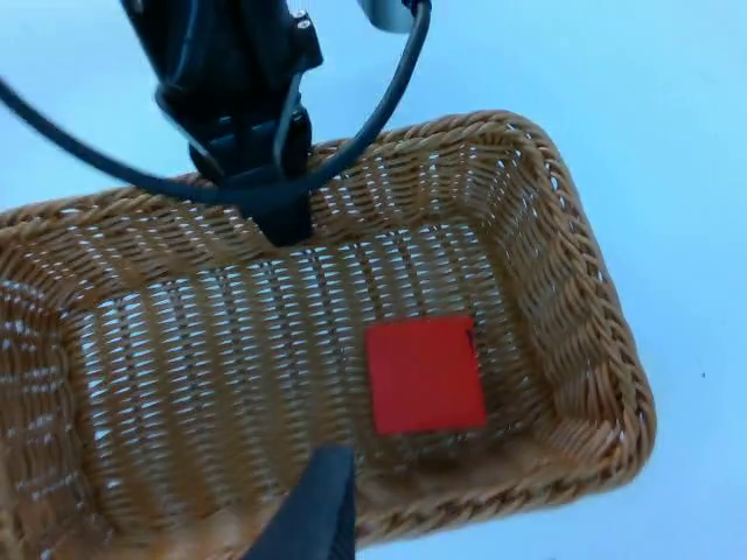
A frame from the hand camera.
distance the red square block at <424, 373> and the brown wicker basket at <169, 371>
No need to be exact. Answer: The distance from the red square block at <424, 373> to the brown wicker basket at <169, 371> is 171 mm.
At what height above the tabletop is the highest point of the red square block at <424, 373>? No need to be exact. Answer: The top of the red square block at <424, 373> is 66 mm above the tabletop.
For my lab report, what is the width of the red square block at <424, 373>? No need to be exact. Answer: The real width of the red square block at <424, 373> is roughly 65 mm.
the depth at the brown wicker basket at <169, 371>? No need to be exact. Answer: The z-distance from the camera to the brown wicker basket at <169, 371> is 468 mm.
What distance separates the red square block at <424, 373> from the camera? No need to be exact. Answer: The red square block at <424, 373> sits 419 mm from the camera.
